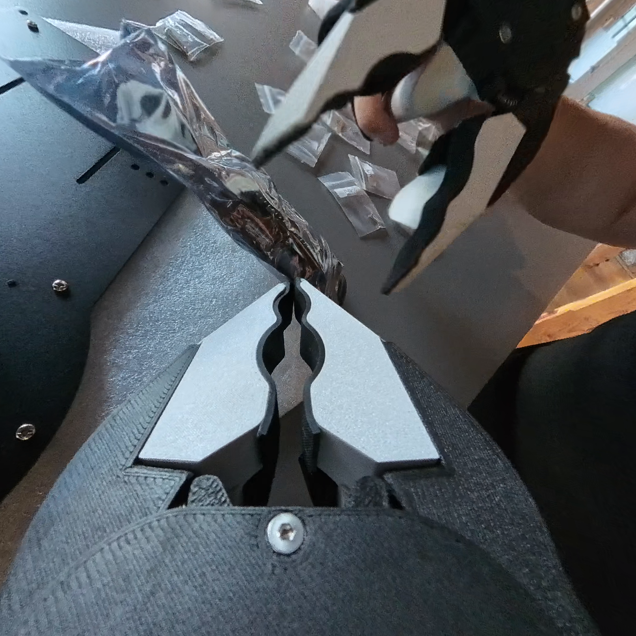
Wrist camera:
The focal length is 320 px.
- How much is the distance from the spot at pixel (514, 41) to the spot at pixel (81, 412) in centimetres? Answer in a sentence.
- A straight line from the spot at pixel (514, 41) to the spot at pixel (81, 412) would be 23.6 cm long.
- Work out how far the spot at pixel (81, 412) is from the camera's viewpoint. (in centimetres) Answer in a sentence.
- The range from the camera to the spot at pixel (81, 412) is 11.3 cm.
- Of the two, the spot at pixel (612, 595) and the spot at pixel (599, 357), which one is farther back? Answer in a sentence.
- Of the pair the spot at pixel (612, 595) and the spot at pixel (599, 357), the one farther out is the spot at pixel (599, 357).
- Say the depth of the spot at pixel (514, 41). (in centimetres) Answer in a sentence.
- The z-distance from the camera to the spot at pixel (514, 41) is 14.3 cm.
